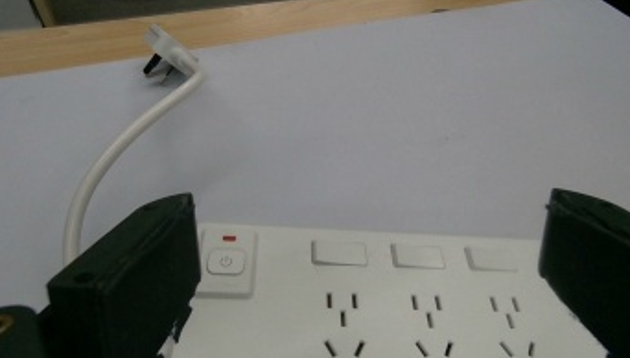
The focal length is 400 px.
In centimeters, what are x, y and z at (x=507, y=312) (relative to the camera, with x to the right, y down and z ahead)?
(10.1, 7.0, 20.5)

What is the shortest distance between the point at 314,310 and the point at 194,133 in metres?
0.16

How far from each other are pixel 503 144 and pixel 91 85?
1.087 ft

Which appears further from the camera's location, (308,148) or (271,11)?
(271,11)

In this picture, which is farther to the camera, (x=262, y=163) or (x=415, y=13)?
(x=415, y=13)

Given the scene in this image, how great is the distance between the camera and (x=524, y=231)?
0.893ft

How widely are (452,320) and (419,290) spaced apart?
0.070 ft

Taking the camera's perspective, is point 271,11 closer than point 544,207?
No

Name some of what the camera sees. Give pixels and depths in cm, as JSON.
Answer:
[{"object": "white power strip", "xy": [387, 320], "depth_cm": 19.4}]

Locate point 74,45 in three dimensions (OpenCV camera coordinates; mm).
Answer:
(-218, -121, 370)

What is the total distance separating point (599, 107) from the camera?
38.6cm

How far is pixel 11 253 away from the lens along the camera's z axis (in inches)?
8.56

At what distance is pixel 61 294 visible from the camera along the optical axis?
6.0cm

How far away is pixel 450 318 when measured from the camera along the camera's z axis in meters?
0.20

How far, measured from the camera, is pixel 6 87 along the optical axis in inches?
11.70

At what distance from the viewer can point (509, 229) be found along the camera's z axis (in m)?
0.27

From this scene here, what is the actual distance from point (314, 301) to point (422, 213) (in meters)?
0.11

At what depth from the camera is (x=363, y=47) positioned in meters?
0.40
